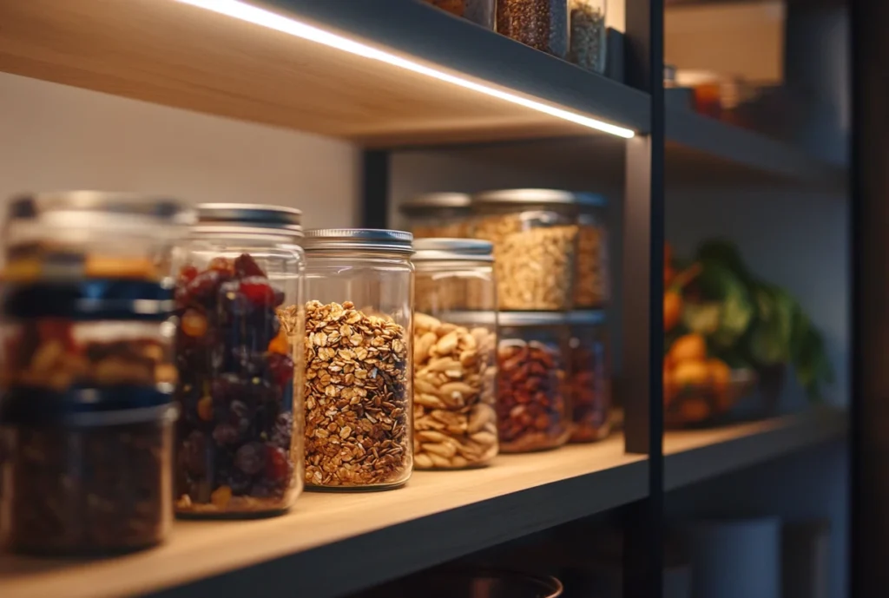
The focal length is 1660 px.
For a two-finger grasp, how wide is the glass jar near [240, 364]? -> 3.1 inches.
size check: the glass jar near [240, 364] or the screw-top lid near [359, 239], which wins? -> The glass jar.
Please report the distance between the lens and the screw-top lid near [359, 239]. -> 47.2 inches.
